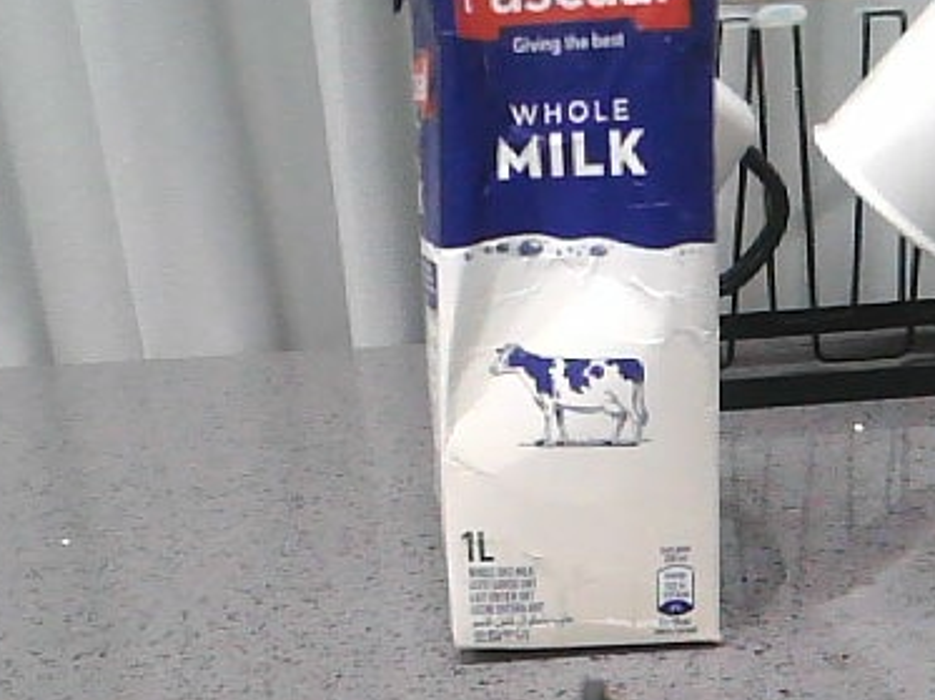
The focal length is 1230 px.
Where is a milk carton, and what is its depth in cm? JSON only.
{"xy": [567, 96], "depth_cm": 28.7}
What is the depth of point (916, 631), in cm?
34.6
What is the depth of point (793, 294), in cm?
68.3
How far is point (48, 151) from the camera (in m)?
0.674
